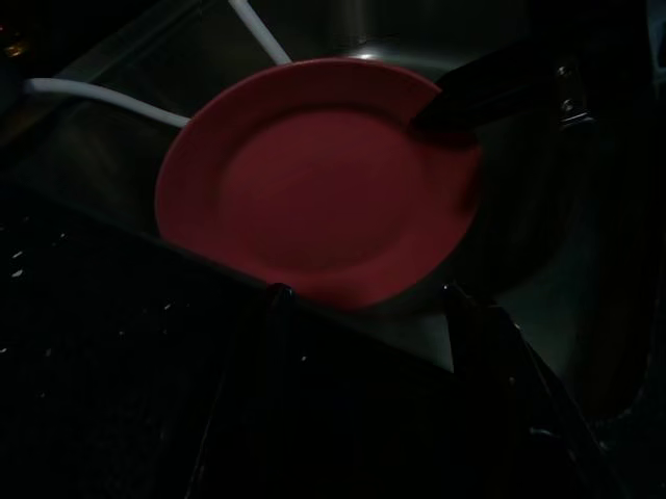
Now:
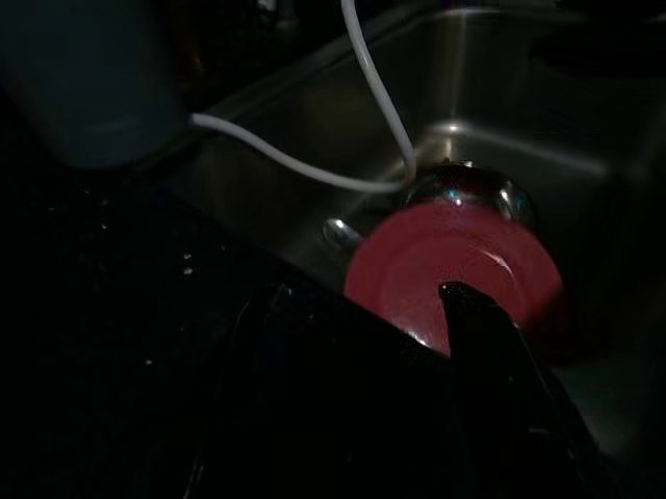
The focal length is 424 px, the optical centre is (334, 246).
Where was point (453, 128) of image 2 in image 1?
[364, 56]
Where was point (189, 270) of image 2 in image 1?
[20, 272]
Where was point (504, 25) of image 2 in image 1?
out of view
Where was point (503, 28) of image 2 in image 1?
out of view
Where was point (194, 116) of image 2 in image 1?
[33, 83]
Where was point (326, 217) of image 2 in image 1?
hidden
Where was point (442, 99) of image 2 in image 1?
[349, 25]
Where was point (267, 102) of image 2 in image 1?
[134, 54]
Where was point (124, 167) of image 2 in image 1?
out of view
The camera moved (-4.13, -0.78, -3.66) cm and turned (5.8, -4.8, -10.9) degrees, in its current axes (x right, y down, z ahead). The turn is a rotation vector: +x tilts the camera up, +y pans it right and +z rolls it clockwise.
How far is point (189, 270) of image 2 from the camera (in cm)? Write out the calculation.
In image 1: (20, 272)
Lens distortion: small
Corrected for the turn = (20, 272) rotated by (-5.8, 4.8, 10.9) degrees = (67, 259)
Disparity in x = 67 − 189 = -122 px
Pixels from centre = 67 − 334 = -267 px
Depth = (focal length × move right − pixels from centre × move ahead) ÷ disparity = (424 × (-4.13) − (-267) × (-3.66)) ÷ (-122) = (-1751.12 − 977.22) ÷ (-122) = -2728.34 ÷ (-122) = 22.4 cm
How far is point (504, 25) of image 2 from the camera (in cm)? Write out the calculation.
In image 1: out of view, so can't triangulate
Estimated depth ≈ 55.4 cm
